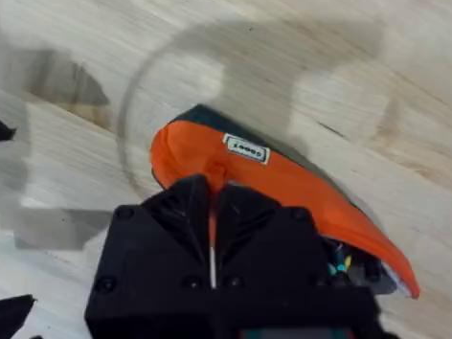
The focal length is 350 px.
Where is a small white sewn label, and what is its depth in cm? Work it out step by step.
Pixel: (246, 148)
Opposite edges: (223, 140), (268, 157)
Apparent span = sqrt((268 - 223)^2 + (157 - 140)^2) = 48 px
Physical span ≈ 3.7 cm
Depth = focal length * physical span / apparent span = 350 * 3.7 / 48 = 27.0 cm
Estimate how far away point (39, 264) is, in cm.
34.3
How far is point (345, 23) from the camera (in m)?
0.282
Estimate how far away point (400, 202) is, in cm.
31.9
